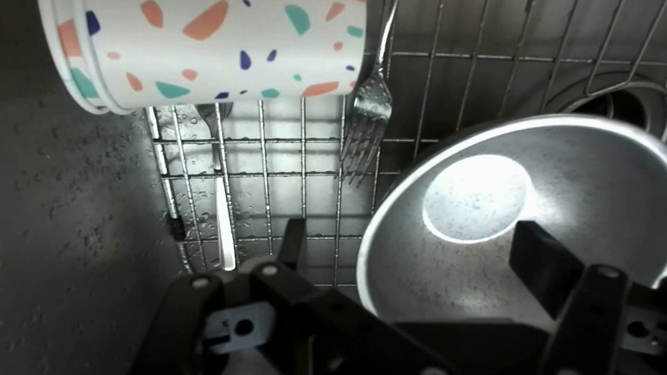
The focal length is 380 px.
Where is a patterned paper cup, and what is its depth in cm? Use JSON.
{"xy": [223, 50], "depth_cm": 15.4}
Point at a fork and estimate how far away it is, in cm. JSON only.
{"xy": [372, 102], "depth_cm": 25.2}
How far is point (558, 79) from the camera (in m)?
0.260
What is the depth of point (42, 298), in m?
0.181
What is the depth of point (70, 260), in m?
0.199
